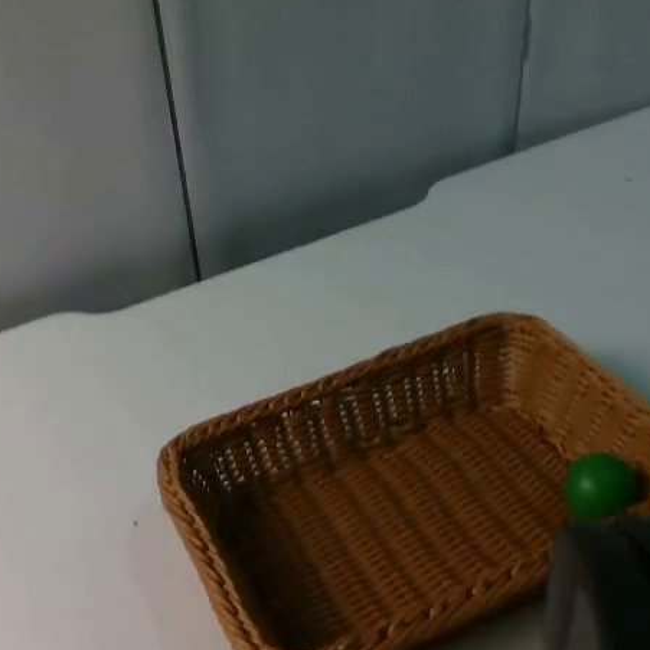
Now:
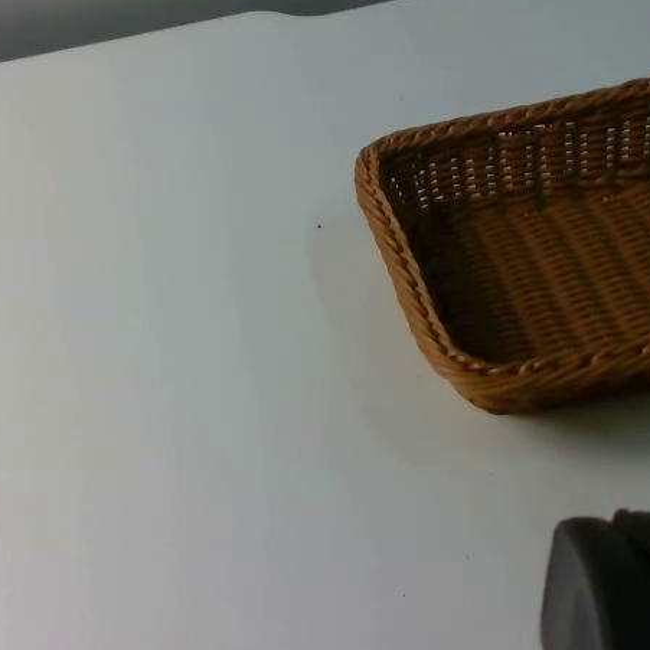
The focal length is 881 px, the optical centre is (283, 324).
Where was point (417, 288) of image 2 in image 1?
[224, 586]
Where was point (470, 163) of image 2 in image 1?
[262, 444]
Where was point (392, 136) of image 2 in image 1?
[187, 431]
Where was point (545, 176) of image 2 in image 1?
[330, 444]
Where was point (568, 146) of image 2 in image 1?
[343, 415]
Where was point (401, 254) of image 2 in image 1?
[206, 552]
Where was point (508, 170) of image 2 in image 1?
[296, 444]
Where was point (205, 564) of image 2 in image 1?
out of view
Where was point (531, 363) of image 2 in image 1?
[335, 647]
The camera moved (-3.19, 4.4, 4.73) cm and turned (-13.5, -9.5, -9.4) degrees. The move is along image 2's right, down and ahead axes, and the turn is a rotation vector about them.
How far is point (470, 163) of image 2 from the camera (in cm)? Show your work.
Match in image 1: (262, 444)
Lens distortion: small
Corrected for the turn = (262, 444) rotated by (13.5, 9.5, 9.4) degrees = (406, 243)
Parallax in y = 243 − 163 = 80 px
Pixels from centre = 243 − 324 = -81 px
Depth = (focal length × move down − pixels from centre × move ahead) / parallax = (881 × 4.4 − (-81) × 4.73) / 80 = (3876.4 − (-383.13)) / 80 = 4259.53 / 80 = 53.2 cm
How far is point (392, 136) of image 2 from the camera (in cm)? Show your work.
Match in image 1: (187, 431)
Lens distortion: small
Corrected for the turn = (187, 431) rotated by (13.5, 9.5, 9.4) degrees = (334, 218)
Parallax in y = 218 − 136 = 82 px
Pixels from centre = 218 − 324 = -106 px
Depth = (focal length × move down − pixels from centre × move ahead) / parallax = (881 × 4.4 − (-106) × 4.73) / 82 = (3876.4 − (-501.38)) / 82 = 4377.78 / 82 = 53.4 cm
